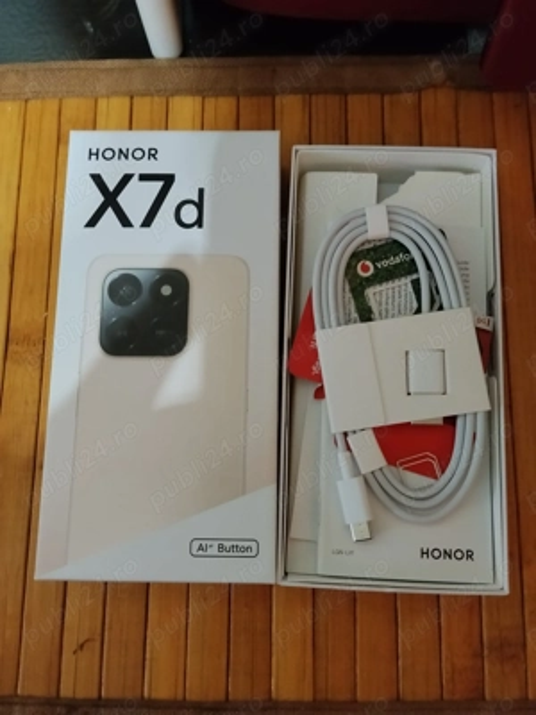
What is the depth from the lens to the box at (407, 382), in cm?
25.6
